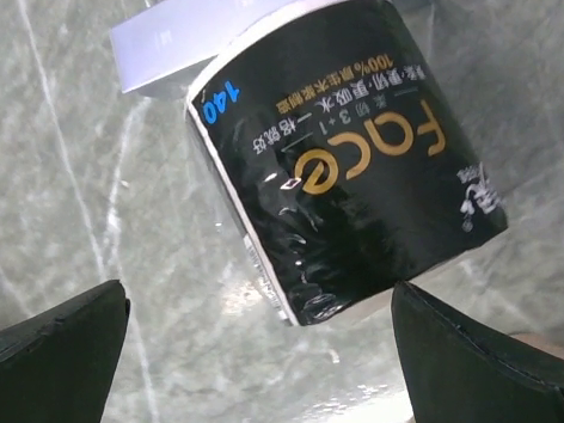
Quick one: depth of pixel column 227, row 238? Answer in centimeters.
29.6 centimeters

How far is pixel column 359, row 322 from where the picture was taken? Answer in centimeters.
26.1 centimeters

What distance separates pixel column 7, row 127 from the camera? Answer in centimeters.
38.9 centimeters

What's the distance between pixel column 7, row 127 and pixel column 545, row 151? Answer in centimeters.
39.2 centimeters

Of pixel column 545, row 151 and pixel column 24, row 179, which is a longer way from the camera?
Pixel column 24, row 179

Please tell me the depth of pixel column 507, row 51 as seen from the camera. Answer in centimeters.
21.5 centimeters

